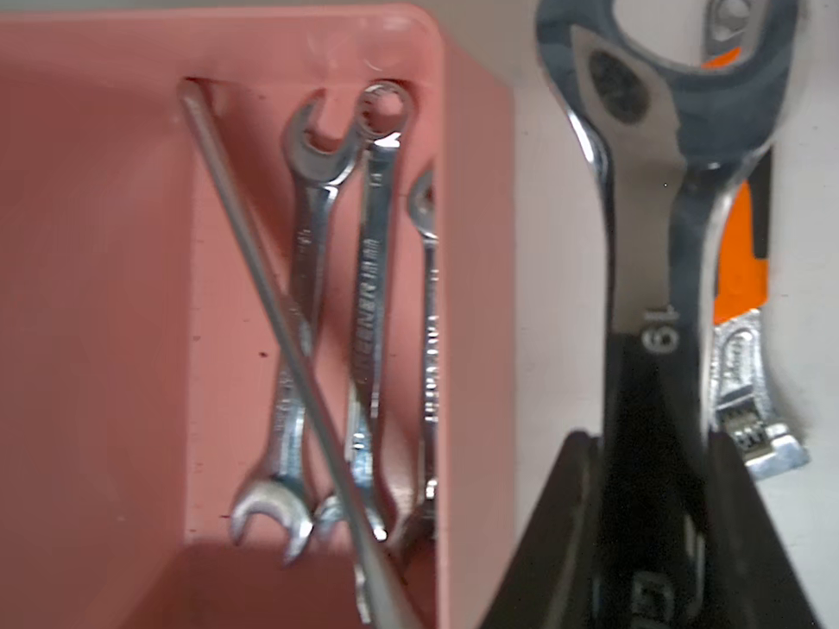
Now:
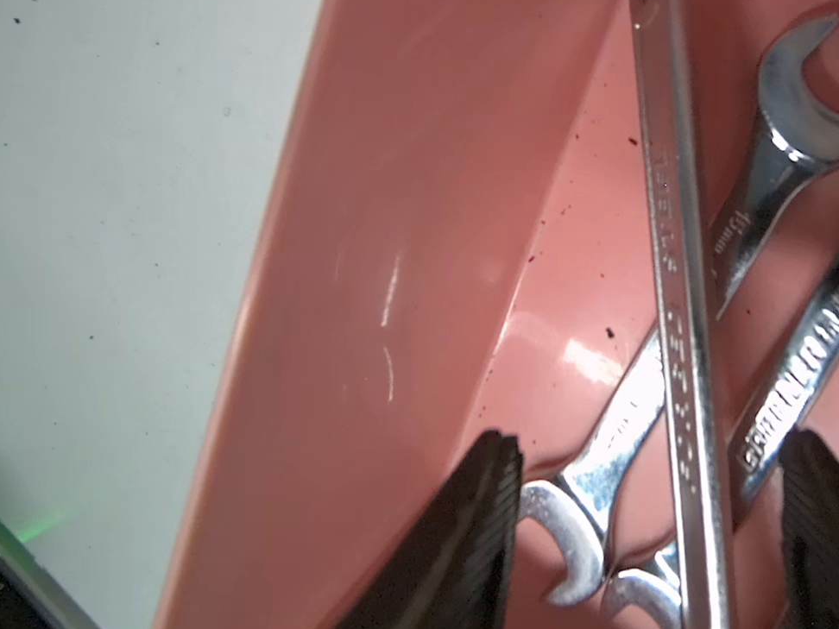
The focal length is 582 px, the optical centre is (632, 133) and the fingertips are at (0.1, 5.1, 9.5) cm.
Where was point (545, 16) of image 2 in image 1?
[126, 174]
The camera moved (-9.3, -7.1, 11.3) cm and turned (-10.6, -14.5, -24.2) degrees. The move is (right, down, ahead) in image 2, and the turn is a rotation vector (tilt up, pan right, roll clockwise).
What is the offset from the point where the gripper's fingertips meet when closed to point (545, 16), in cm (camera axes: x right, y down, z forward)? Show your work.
Same point in image 1: (126, 174)
Lens distortion: small
Corrected for the turn = (126, 174) rotated by (10.6, 14.5, 24.2) degrees = (371, -86)
Shift in x = 371 − 545 = -174 px
Pixels from centre = 371 − 632 = -261 px
Depth = (focal length × move right − pixels from centre × move ahead) / shift = (582 × (-9.3) − (-261) × 11.3) / (-174) = (-5412.6 − (-2949.3)) / (-174) = -2463.3 / (-174) = 14.2 cm
Right of the camera ≈ -2.1 cm
Down from the camera ≈ -2.6 cm
Offset = (right, down, depth) − fingertips = (-2.1, -2.6, 14.2) − (0.1, 5.1, 9.5) = (-2.2, -7.7, 4.7) cm
Is that point where the fingertips would close? no
